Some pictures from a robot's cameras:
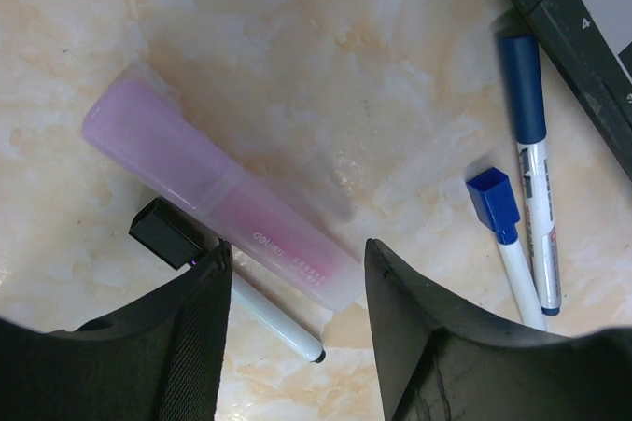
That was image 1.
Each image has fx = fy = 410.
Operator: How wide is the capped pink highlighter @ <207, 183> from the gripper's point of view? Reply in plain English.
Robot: From the image, the width of the capped pink highlighter @ <207, 183> is estimated at 0.9 inches.
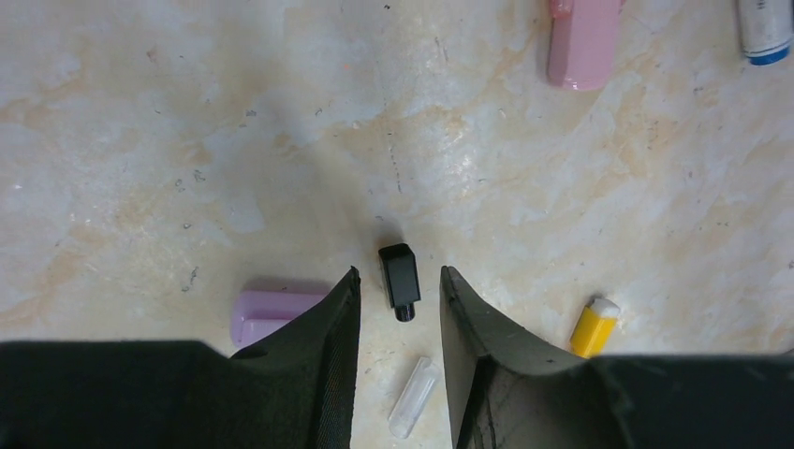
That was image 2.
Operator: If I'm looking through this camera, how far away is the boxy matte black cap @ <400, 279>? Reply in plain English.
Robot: From the viewpoint of this photo, the boxy matte black cap @ <400, 279> is 6.4 inches away.
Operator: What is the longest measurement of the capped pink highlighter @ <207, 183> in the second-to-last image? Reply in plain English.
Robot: Along its longest axis, the capped pink highlighter @ <207, 183> in the second-to-last image measures 4.8 inches.
